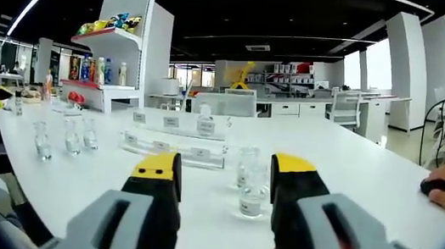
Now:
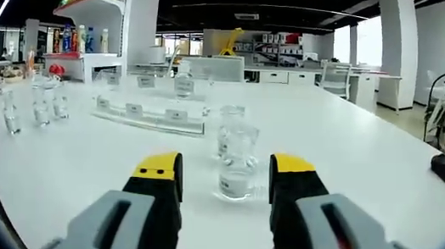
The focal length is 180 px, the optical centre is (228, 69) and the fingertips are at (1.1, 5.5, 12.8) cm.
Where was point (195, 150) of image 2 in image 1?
[218, 181]
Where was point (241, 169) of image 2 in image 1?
[256, 196]
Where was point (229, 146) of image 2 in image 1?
[247, 178]
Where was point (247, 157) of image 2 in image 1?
[261, 186]
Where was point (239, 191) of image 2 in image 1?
[255, 211]
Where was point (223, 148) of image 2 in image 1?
[242, 180]
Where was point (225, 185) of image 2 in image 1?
[244, 207]
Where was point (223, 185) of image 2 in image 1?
[243, 207]
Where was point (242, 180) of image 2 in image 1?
[256, 203]
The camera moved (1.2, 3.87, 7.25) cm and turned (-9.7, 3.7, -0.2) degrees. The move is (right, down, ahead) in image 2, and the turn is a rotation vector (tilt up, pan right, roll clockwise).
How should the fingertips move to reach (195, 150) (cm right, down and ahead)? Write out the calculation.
In image 1: (218, 181)
Lens distortion: too large to triangulate
Estimated depth ≈ 29.5 cm
Right of the camera ≈ -5.8 cm
Down from the camera ≈ 14.7 cm
From the fingertips = (right, down, depth) - fingertips = (-5.8, 14.7, 29.5) - (1.1, 5.5, 12.8) = (-6.9, 9.2, 16.7) cm
Between the fingers? no
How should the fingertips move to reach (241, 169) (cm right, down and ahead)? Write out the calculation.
In image 1: (256, 196)
Lens distortion: too large to triangulate
Estimated depth ≈ 17.4 cm
Right of the camera ≈ 1.5 cm
Down from the camera ≈ 11.1 cm
From the fingertips = (right, down, depth) - fingertips = (1.5, 11.1, 17.4) - (1.1, 5.5, 12.8) = (0.4, 5.6, 4.6) cm
Between the fingers? no
